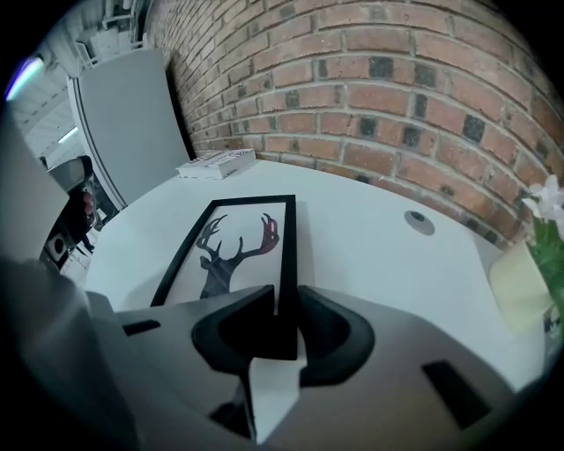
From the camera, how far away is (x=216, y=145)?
0.567 metres

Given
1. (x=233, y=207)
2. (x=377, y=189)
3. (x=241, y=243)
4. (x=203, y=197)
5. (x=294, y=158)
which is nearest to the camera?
(x=241, y=243)

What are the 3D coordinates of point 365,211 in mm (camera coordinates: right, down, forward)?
(128, -16, 197)

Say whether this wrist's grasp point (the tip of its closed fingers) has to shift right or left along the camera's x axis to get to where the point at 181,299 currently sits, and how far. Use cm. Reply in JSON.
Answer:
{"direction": "left", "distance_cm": 11.5}

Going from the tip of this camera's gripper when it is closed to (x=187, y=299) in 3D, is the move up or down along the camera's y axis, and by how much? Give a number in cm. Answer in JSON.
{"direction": "down", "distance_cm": 3.7}

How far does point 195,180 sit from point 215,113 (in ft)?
1.078

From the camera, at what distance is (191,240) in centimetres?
15.6

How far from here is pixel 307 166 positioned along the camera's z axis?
0.348 m

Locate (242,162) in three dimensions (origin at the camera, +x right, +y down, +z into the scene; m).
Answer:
(-0.137, -0.185, 0.384)

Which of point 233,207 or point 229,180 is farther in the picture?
point 229,180

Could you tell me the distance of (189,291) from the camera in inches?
4.82

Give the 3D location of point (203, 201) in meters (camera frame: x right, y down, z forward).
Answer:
(-0.184, -0.045, 0.263)

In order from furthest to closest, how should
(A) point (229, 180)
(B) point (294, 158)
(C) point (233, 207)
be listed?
(B) point (294, 158), (A) point (229, 180), (C) point (233, 207)

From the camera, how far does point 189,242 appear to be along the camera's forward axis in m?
0.154

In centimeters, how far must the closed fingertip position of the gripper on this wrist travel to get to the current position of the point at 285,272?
2.2

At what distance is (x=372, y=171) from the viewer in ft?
0.822

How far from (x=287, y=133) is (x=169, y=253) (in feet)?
1.236

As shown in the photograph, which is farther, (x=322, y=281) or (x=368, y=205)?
(x=368, y=205)

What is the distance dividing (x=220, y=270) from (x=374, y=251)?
18.5 centimetres

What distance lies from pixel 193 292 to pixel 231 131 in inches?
21.72

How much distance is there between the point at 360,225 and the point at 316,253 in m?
0.083

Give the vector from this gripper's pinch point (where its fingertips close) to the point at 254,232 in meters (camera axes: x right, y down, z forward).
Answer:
(-0.032, -0.039, 0.052)

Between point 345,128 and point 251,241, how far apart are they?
0.285 meters

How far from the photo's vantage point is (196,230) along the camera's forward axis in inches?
6.54

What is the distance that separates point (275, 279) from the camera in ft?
0.414

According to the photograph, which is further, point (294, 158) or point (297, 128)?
point (294, 158)

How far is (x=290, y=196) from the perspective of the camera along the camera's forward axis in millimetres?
203
